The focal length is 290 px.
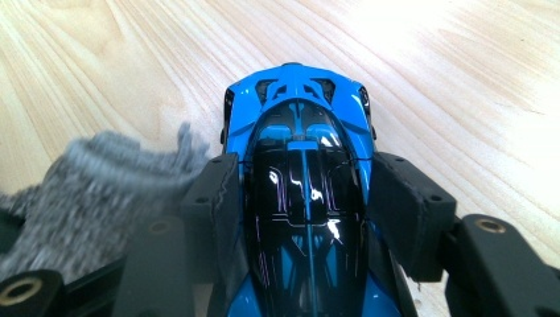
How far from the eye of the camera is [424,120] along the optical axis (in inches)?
6.06

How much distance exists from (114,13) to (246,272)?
20.7cm

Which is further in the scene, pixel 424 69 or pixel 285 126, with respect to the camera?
pixel 424 69

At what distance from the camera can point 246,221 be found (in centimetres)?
8.8

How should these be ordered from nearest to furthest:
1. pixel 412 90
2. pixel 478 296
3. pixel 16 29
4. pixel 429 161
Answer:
1. pixel 478 296
2. pixel 429 161
3. pixel 412 90
4. pixel 16 29

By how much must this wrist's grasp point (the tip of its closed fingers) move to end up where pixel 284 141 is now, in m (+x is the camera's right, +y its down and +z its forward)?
(-0.007, -0.012, -0.014)

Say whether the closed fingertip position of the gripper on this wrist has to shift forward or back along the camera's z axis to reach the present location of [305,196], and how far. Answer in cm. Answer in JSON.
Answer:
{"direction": "back", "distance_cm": 2.8}

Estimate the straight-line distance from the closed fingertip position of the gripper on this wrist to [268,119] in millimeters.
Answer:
31

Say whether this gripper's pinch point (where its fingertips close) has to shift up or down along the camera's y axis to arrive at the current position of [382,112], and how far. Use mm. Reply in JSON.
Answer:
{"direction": "up", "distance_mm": 31}

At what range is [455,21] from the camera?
0.190 meters

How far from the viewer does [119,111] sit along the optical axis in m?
0.159

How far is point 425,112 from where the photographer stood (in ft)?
0.513

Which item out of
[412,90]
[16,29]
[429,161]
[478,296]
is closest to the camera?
[478,296]

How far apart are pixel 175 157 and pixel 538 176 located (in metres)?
0.175

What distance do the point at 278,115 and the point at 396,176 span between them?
0.065 metres

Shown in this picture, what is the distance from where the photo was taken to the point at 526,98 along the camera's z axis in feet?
0.524

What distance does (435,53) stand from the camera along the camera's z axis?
177 millimetres

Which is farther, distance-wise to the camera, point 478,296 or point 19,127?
point 19,127

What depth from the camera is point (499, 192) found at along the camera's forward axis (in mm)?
134

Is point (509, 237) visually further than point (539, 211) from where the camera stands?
No

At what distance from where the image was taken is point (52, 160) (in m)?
0.145

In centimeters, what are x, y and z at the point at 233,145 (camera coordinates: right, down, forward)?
(-1.7, -0.5, 10.8)

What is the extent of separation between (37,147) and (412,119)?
198 mm

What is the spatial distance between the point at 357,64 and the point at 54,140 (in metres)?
0.174

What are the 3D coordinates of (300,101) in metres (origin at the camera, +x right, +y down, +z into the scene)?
(0.010, -0.026, 0.132)

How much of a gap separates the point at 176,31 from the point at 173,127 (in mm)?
78

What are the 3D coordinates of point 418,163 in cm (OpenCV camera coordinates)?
(6.9, 0.2, 14.2)
